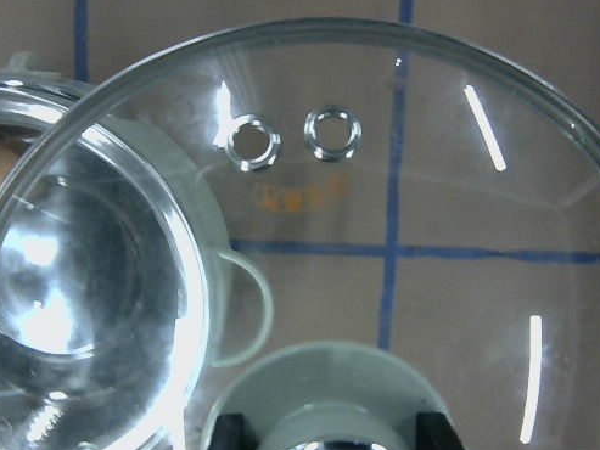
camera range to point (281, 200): 444 millimetres
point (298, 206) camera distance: 445 millimetres
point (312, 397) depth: 148 millimetres
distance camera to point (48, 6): 416 millimetres
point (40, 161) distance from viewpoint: 171 millimetres
